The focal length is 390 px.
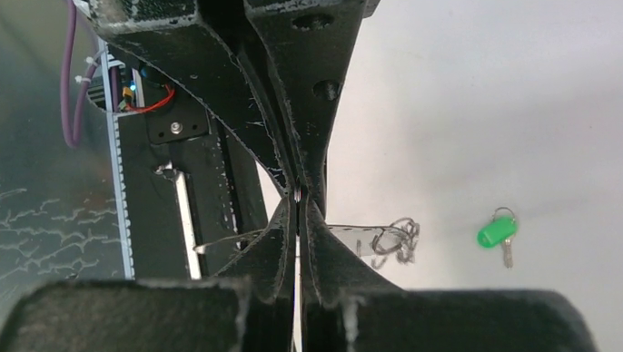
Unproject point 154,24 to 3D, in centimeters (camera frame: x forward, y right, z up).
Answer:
(6.7, -2.8, 2.7)

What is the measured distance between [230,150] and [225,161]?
2.2 centimetres

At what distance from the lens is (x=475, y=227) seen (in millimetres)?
451

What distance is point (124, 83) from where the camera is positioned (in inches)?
18.85

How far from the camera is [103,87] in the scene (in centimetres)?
47.6

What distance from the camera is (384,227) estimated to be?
1.450 feet

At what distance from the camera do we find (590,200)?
1.519 ft

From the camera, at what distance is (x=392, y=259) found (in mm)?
440

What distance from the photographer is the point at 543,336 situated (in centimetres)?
3.2

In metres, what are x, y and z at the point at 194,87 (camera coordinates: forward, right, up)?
(0.099, -0.030, 0.023)

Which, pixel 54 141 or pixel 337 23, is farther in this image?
pixel 54 141

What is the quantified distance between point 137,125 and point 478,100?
1.376 ft

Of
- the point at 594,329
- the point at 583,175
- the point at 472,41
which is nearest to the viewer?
the point at 594,329

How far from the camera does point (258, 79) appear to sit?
0.099 meters

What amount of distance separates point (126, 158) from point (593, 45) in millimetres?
610

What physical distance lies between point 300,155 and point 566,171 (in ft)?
1.500

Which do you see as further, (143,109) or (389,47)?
(389,47)

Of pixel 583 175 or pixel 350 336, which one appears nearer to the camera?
pixel 350 336

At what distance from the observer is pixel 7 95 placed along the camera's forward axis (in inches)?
18.42

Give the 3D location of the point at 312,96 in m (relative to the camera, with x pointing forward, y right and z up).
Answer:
(0.107, 0.000, 0.022)

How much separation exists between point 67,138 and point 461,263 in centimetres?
48.1

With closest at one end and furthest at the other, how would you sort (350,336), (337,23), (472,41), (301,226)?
(350,336), (337,23), (301,226), (472,41)

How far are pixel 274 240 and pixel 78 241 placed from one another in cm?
41.8
